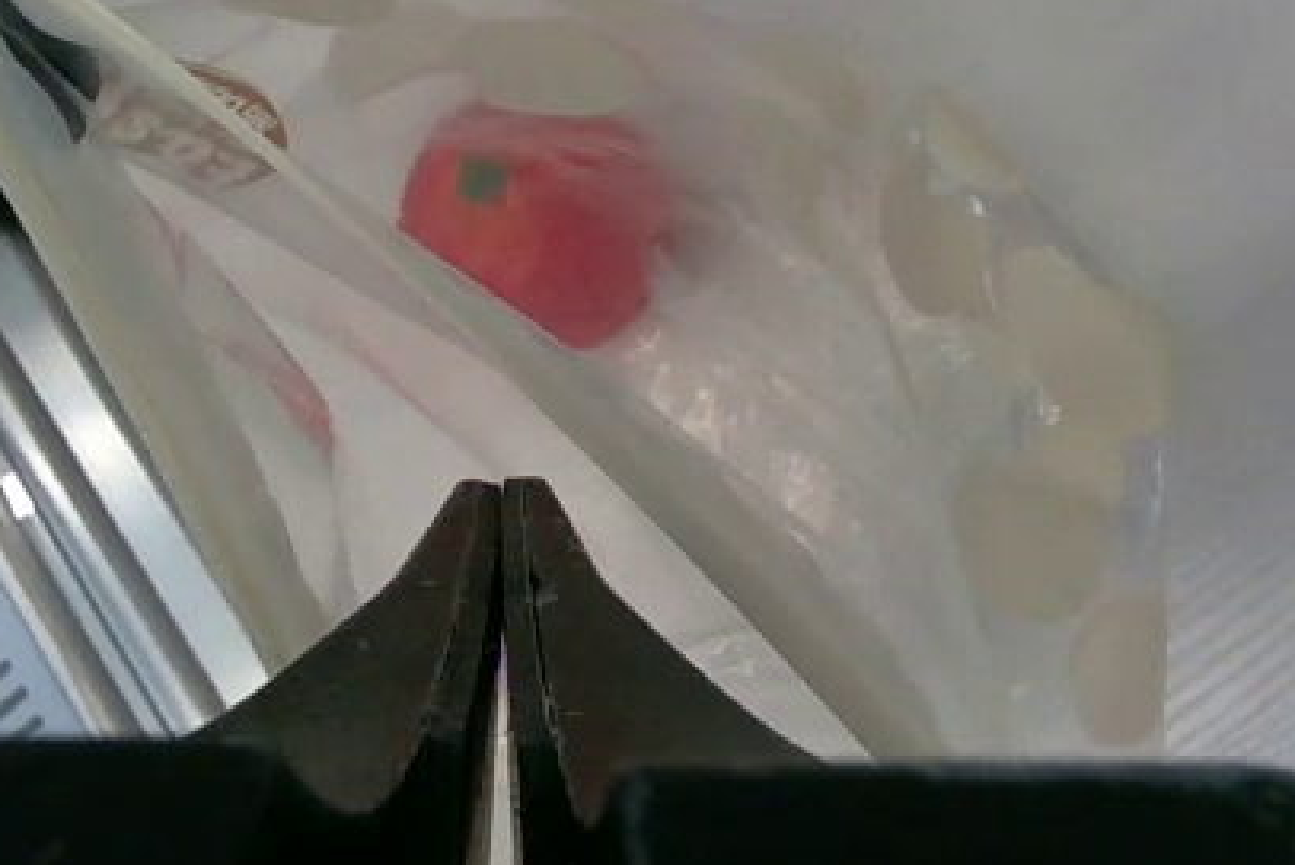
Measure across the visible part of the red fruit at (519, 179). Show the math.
True size ≈ 7.4 cm
Endpoints: (442, 125), (648, 269)
Size in the image = sqrt((648 - 442)^2 + (269 - 125)^2) = 251 px
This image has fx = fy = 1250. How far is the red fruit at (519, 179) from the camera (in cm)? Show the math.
Distance from the camera = focal length * true size / size in the image = 1250 * 7.4 / 251 = 36.9 cm
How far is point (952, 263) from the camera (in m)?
0.312
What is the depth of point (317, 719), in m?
0.078
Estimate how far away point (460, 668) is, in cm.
9.0
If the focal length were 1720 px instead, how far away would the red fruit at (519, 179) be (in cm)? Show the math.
Distance from the camera = focal length * true size / size in the image = 1720 * 7.4 / 251 = 50.7 cm
